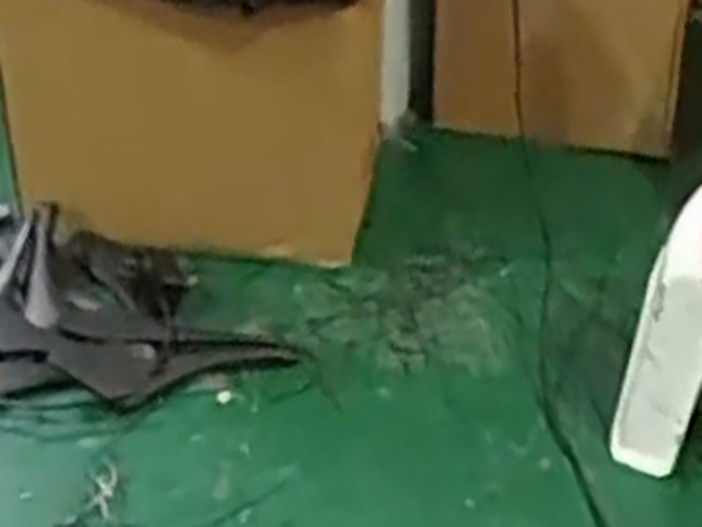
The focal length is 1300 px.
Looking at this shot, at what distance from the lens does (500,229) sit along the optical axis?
4.802 ft

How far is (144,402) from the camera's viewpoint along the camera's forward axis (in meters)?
1.206

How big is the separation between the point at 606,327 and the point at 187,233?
572 mm

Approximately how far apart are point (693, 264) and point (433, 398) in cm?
28.8

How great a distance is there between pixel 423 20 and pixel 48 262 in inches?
26.88

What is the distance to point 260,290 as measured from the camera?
4.534 ft

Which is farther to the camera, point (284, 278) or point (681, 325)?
point (284, 278)

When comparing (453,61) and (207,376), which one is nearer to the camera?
(207,376)

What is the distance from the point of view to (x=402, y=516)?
1.097 meters

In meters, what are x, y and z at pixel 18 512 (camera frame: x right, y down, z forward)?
(-0.273, 0.205, 1.092)

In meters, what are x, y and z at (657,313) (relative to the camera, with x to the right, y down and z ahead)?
(0.260, 0.043, 1.091)

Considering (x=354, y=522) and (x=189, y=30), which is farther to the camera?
(x=189, y=30)

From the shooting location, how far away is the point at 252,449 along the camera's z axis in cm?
115.6

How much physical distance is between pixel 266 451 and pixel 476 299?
0.318m

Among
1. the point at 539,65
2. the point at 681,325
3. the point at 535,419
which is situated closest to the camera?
the point at 681,325

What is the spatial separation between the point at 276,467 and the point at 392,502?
0.108 m

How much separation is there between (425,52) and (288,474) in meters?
0.801

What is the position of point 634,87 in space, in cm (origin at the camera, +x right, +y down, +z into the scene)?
(37.0, -23.0, 167.8)

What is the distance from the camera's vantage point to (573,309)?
134.2 centimetres

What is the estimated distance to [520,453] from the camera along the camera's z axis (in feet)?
3.833

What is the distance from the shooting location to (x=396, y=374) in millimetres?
1274

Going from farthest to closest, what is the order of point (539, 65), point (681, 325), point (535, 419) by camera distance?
point (539, 65), point (535, 419), point (681, 325)

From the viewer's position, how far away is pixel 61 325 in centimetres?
127.3
